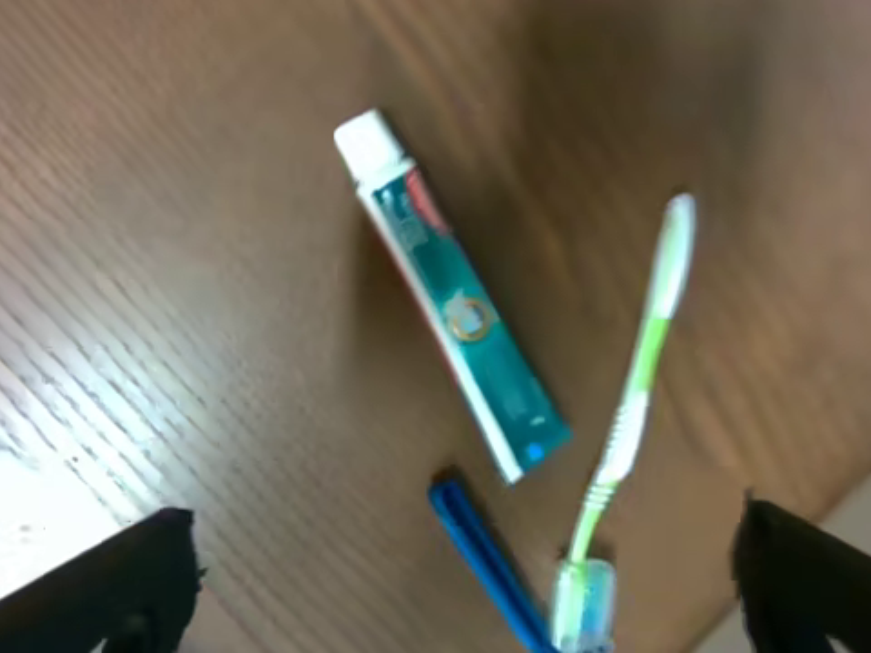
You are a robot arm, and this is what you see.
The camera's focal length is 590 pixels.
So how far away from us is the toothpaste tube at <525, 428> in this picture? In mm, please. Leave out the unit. 229
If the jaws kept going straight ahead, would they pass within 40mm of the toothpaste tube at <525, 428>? No.
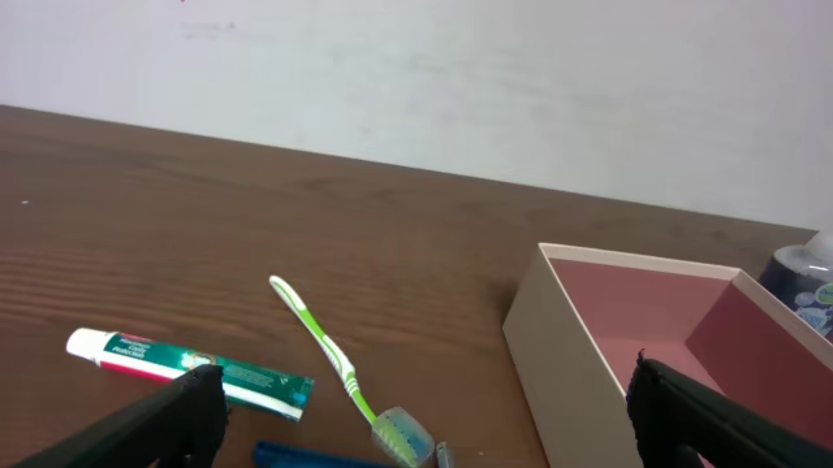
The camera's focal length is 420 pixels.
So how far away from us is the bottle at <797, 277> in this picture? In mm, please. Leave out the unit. 374
